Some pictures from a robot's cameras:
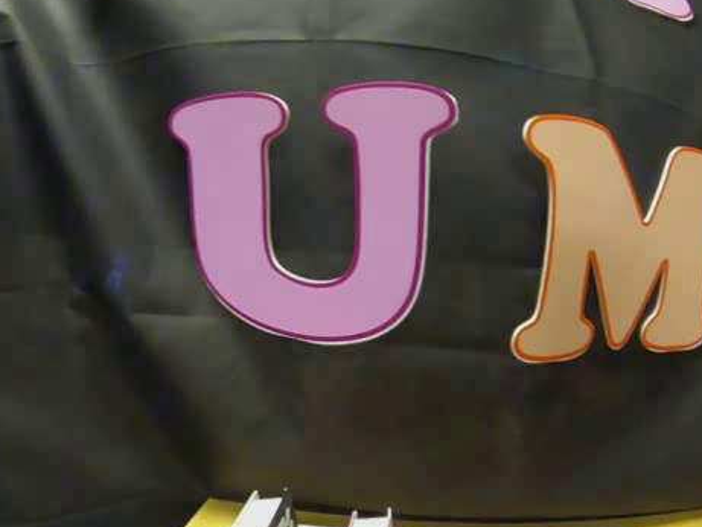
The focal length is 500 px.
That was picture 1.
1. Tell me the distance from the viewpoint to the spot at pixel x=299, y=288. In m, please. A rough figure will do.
0.53
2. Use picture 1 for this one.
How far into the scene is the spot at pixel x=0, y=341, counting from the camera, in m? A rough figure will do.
0.47
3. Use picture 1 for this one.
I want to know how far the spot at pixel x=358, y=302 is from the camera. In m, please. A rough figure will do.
0.52
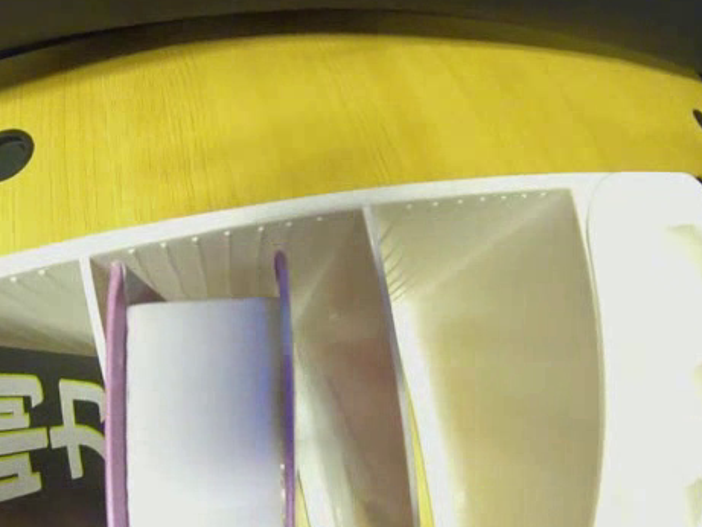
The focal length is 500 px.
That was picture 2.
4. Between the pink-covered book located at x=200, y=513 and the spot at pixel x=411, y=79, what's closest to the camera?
pink-covered book located at x=200, y=513
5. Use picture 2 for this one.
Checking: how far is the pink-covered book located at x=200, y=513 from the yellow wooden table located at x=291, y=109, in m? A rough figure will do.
0.33
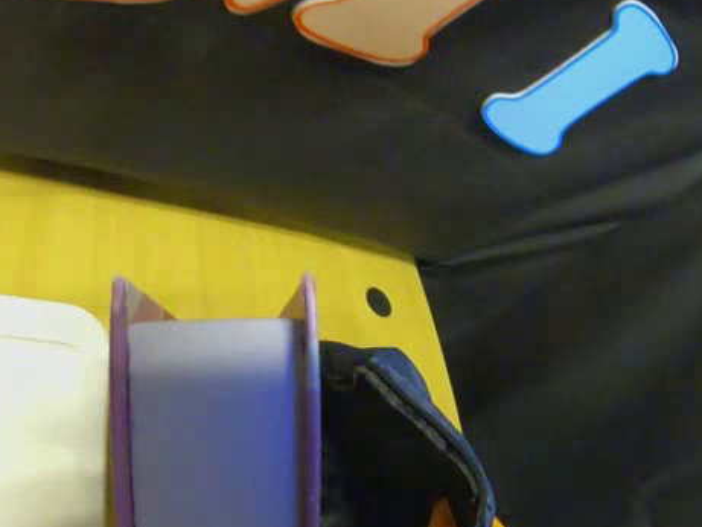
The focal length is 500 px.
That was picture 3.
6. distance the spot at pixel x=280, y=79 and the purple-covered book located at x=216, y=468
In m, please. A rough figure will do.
0.34
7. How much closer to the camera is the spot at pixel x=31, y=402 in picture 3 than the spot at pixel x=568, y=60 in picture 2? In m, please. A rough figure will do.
0.24
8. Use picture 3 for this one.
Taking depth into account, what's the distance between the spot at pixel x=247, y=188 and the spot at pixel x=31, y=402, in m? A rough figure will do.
0.34
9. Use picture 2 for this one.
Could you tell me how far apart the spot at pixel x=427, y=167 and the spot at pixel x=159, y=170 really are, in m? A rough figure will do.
0.20
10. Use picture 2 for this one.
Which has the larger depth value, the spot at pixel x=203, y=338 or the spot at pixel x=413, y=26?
spot at pixel x=413, y=26
